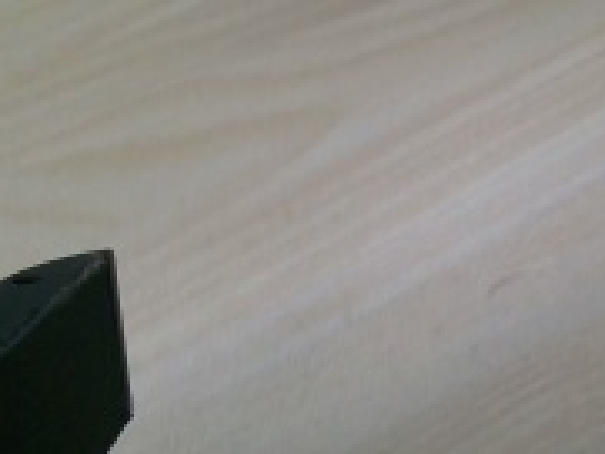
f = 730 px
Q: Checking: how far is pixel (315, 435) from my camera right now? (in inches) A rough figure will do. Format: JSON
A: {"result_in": 6}
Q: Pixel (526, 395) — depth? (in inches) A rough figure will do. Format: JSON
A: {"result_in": 6}
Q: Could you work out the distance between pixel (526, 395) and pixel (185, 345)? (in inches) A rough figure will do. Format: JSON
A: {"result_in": 3}
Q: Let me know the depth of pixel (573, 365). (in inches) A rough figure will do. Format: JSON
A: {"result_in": 6}
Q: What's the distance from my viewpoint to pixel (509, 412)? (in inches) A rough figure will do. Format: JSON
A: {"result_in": 5}
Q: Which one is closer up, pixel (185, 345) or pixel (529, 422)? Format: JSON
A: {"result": "pixel (529, 422)"}
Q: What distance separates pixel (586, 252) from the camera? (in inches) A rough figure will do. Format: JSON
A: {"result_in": 6}
